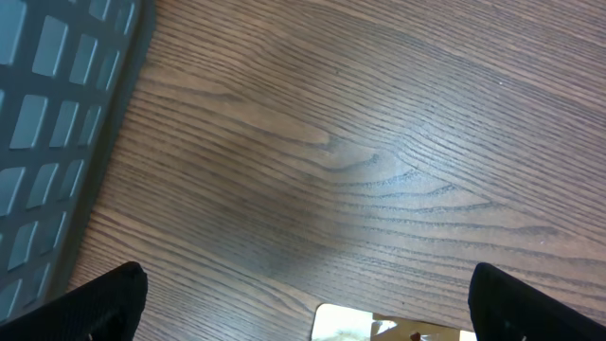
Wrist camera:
What is the distance between the camera and pixel x=171, y=234? Answer in a sentence.
Answer: Pixel x=171, y=234 lies at roughly 0.247 m from the camera.
Distance of pixel x=343, y=98 from the lens? Answer in a sentence.
Answer: Seen from the camera, pixel x=343, y=98 lies at a depth of 0.233 m.
Looking at this photo, what's the depth of pixel x=147, y=221? Answer in a sentence.
Answer: The distance between the lens and pixel x=147, y=221 is 0.247 m.
